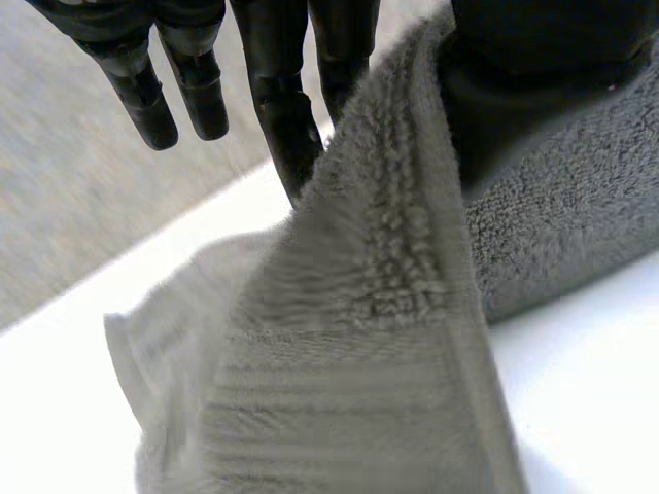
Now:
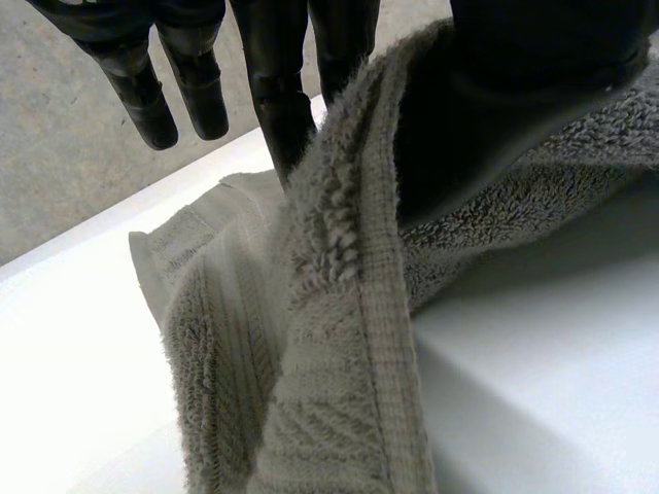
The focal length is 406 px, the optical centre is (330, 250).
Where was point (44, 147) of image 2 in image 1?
[14, 226]
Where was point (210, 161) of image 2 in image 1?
[185, 223]
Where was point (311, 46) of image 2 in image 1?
hidden
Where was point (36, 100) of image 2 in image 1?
[3, 180]
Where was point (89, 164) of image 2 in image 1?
[61, 238]
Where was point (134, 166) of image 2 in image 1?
[108, 235]
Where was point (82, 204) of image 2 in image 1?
[56, 278]
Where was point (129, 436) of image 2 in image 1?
out of view
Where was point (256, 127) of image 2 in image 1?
[230, 184]
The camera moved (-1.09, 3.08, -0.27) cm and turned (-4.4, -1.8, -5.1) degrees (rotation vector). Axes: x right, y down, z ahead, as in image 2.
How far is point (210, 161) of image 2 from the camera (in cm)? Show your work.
Match in image 1: (185, 223)
Lens distortion: small
With the camera's turn undone = (185, 223) rotated by (4.4, 1.8, 5.1) degrees = (202, 180)
Parallax in y = 180 - 161 = 19 px
Pixels from centre = 180 - 250 = -70 px
Depth = (focal length * move down - pixels from centre * move ahead) / parallax = (406 * 3.08 - (-70) * (-0.27)) / 19 = (1250.48 - 18.9) / 19 = 1231.58 / 19 = 64.8 cm
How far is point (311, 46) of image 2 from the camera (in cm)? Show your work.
Match in image 1: hidden, so can't triangulate
Estimated depth ≈ 69.6 cm
